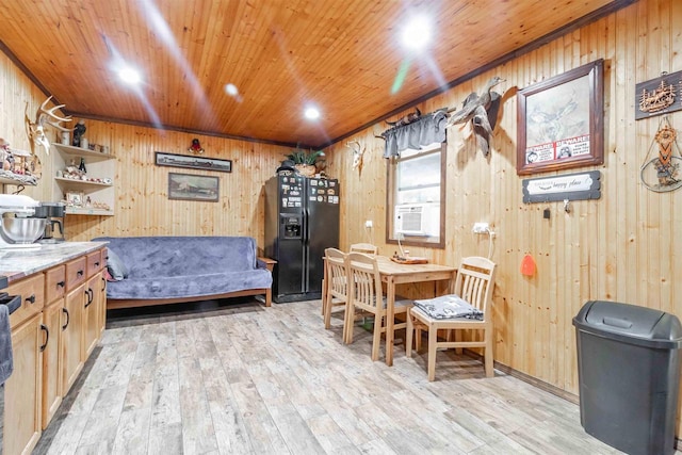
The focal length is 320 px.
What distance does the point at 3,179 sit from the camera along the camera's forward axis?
226 cm

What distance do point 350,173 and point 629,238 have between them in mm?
3418

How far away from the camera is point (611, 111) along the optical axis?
195 cm

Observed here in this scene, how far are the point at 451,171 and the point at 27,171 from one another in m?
3.65

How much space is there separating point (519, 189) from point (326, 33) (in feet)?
6.05

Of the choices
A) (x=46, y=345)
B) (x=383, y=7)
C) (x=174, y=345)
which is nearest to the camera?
(x=46, y=345)

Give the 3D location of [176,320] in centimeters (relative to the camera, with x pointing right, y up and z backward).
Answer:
(-191, -108, -371)

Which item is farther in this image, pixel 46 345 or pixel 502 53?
pixel 502 53

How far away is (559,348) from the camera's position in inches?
85.8

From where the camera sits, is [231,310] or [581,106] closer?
[581,106]

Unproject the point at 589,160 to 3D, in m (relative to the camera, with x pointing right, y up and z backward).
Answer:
(1.58, 0.43, -2.02)

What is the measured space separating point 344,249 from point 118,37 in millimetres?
3521

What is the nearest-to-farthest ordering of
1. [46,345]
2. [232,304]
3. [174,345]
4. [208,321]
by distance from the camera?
[46,345], [174,345], [208,321], [232,304]

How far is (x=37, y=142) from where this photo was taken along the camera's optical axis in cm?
310

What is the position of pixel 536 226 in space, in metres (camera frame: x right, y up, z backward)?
(1.42, 0.01, -2.33)

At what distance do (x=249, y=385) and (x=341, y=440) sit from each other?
2.82 ft

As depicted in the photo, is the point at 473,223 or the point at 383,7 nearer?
the point at 383,7

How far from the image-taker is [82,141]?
3.87 meters

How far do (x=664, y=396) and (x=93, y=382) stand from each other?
3.38m

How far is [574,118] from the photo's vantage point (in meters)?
2.12

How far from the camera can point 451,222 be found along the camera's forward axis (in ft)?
9.91

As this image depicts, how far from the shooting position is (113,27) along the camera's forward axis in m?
2.24

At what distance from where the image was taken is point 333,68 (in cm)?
284
